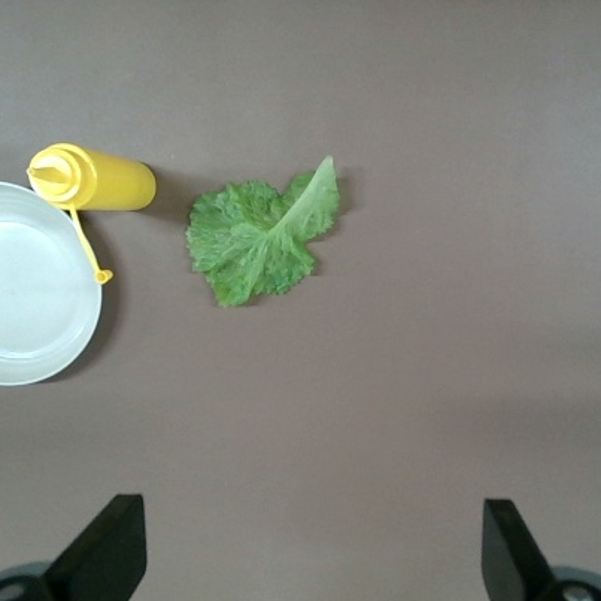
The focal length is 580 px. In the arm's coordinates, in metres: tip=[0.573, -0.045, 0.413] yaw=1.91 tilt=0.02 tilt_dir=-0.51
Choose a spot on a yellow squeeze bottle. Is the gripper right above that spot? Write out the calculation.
Yellow squeeze bottle: pixel (73, 176)
Spot straight below the gripper: (349, 308)
Error right in the image ≈ -0.191 m
Error up in the image ≈ 0.118 m
Image right, in the arm's axes = (cos(yaw), sin(yaw)) = (cos(1.91), sin(1.91)) = (-0.333, 0.943)
Image up, in the arm's axes = (-sin(yaw), cos(yaw)) = (-0.943, -0.333)
Move = error right × image right + error up × image up = -0.191 × (-0.333, 0.943) + 0.118 × (-0.943, -0.333) = (-0.048, -0.219) m
Goal = tip + move = (0.573, -0.045) + (-0.048, -0.219) = (0.525, -0.264) m
Distance to move = √((-0.048)² + (-0.219)²) = 0.224 m
Lined up (within 0.02 m)? 0.224 ≥ 0.02, so no
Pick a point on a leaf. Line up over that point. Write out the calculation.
Leaf: pixel (252, 231)
Spot straight below the gripper: (349, 308)
Error right in the image ≈ -0.088 m
Error up in the image ≈ 0.077 m
Image right, in the arm's axes = (cos(yaw), sin(yaw)) = (cos(1.91), sin(1.91)) = (-0.333, 0.943)
Image up, in the arm's axes = (-sin(yaw), cos(yaw)) = (-0.943, -0.333)
Move = error right × image right + error up × image up = -0.088 × (-0.333, 0.943) + 0.077 × (-0.943, -0.333) = (-0.043, -0.109) m
Goal = tip + move = (0.573, -0.045) + (-0.043, -0.109) = (0.530, -0.154) m
Distance to move = √((-0.043)² + (-0.109)²) = 0.117 m
Already lined up (within 0.02 m)? 0.117 ≥ 0.02, so no
